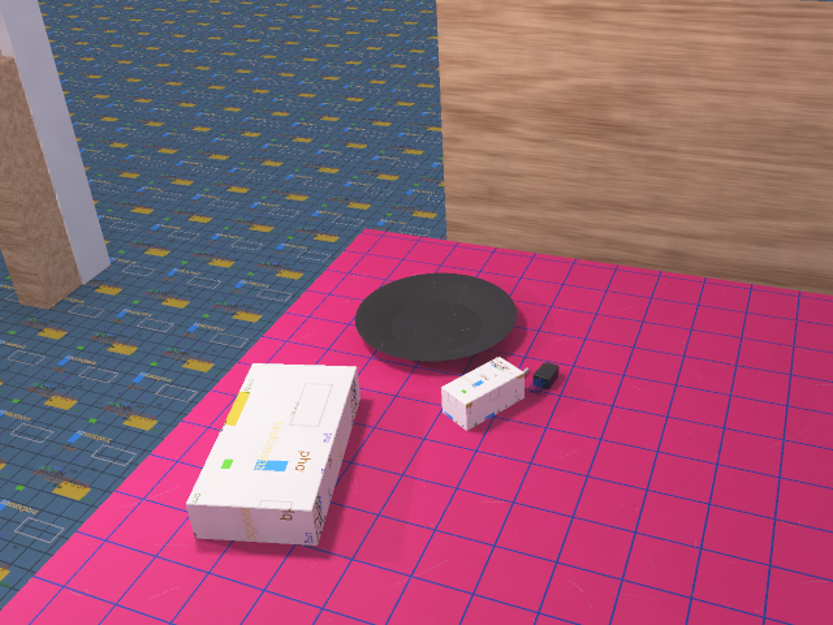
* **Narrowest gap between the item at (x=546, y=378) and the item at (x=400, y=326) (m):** 0.05
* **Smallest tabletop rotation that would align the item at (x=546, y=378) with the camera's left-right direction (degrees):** 57
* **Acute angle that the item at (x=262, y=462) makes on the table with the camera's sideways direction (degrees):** 83
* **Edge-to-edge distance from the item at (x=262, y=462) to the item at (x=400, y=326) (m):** 0.05
